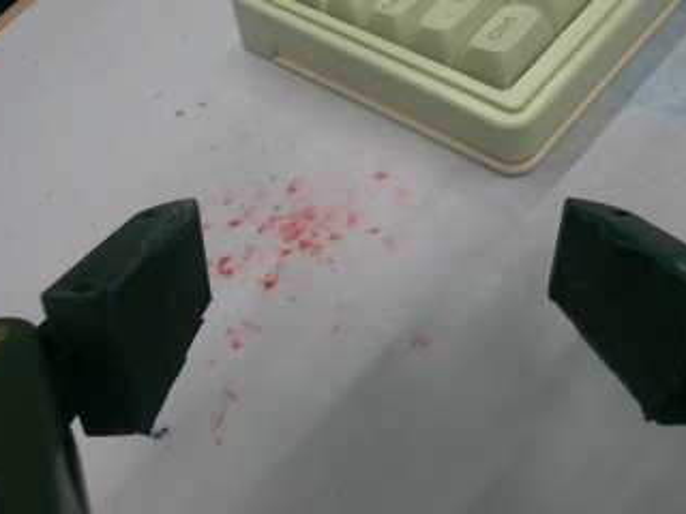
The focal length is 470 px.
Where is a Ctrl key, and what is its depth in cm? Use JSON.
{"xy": [515, 37], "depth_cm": 12.1}
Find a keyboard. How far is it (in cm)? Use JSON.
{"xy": [487, 71], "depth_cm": 12.6}
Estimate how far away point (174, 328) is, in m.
0.087
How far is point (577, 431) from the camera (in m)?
0.101
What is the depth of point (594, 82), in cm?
13.1
